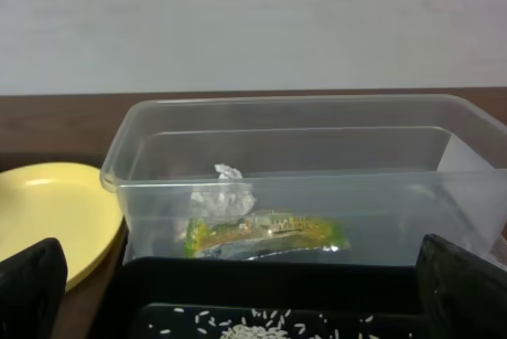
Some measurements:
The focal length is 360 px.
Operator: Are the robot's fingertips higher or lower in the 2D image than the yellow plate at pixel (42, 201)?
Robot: Lower
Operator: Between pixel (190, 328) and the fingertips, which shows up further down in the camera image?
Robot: Pixel (190, 328)
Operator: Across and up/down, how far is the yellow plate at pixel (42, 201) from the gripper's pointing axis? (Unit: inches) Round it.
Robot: Left: 8 inches, down: 6 inches
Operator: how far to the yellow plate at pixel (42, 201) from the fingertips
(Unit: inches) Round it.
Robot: About 13 inches
